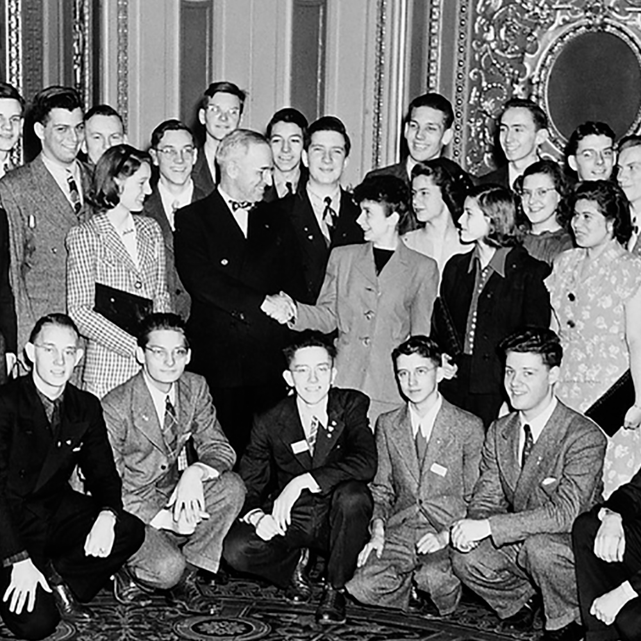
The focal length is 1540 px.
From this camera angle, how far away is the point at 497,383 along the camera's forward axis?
207 inches

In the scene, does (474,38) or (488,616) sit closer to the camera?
(488,616)

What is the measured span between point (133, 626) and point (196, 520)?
16.5 inches

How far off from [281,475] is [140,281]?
2.70ft

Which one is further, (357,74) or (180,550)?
(357,74)

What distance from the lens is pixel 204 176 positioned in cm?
584

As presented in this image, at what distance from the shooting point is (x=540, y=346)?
4.87 metres

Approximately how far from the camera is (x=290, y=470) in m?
5.15

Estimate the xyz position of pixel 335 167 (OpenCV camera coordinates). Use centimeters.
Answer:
(5, -55, 551)

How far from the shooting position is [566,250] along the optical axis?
5320 mm

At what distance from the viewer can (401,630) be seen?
480 cm

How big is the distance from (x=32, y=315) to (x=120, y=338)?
0.34m

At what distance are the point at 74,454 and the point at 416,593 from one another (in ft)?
3.98

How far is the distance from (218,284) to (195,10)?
8.46 feet

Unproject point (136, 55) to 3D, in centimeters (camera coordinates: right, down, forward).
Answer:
(-88, -126, 732)

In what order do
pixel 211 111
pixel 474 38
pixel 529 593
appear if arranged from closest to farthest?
1. pixel 529 593
2. pixel 211 111
3. pixel 474 38

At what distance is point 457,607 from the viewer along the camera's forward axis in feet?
16.4

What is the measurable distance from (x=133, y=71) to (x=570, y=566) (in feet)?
11.9

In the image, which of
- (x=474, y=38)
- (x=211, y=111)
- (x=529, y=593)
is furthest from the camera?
(x=474, y=38)

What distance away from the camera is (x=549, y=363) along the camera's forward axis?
488cm

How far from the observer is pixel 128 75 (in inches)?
287

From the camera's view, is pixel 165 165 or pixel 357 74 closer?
pixel 165 165

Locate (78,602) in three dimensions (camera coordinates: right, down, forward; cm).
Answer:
(-77, 90, 491)
